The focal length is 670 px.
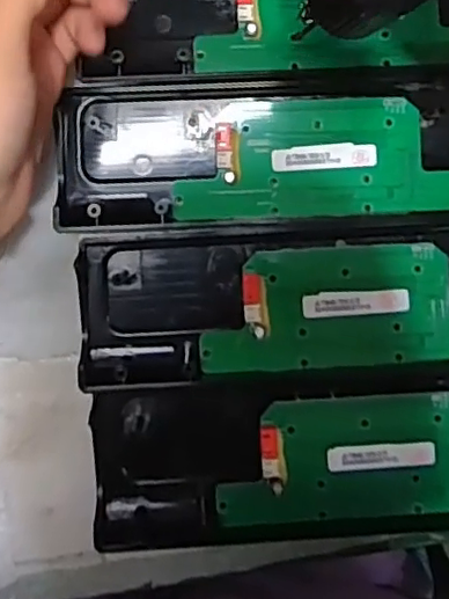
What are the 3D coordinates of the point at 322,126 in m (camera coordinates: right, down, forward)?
(0.046, -0.082, 0.308)

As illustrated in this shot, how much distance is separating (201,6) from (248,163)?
0.267 ft

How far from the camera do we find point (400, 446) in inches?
13.00

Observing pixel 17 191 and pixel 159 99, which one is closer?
pixel 17 191

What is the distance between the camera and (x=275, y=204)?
1.021 feet

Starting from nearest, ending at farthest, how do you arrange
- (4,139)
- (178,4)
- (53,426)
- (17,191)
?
(4,139) < (17,191) < (178,4) < (53,426)

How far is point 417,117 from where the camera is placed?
30.6 cm

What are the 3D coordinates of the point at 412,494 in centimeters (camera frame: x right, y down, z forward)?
(8.5, 8.4, 33.6)

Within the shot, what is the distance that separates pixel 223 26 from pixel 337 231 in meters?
0.113

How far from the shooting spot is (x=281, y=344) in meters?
0.321

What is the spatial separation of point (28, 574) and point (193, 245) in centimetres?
17.2

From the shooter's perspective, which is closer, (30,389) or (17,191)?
(17,191)

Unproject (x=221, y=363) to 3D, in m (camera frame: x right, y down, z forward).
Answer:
(-0.002, 0.027, 0.321)

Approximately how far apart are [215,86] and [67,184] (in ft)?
0.278

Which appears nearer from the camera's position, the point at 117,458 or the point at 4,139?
the point at 4,139

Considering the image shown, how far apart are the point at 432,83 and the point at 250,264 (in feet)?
0.406

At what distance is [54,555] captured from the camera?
34.4cm

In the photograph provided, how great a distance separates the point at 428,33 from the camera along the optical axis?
302 mm

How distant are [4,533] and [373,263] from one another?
0.213 m

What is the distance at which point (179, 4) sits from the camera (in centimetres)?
30.2

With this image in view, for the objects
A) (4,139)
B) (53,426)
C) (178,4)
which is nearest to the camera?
(4,139)

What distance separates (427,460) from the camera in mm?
331

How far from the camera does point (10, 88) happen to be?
21.2 cm
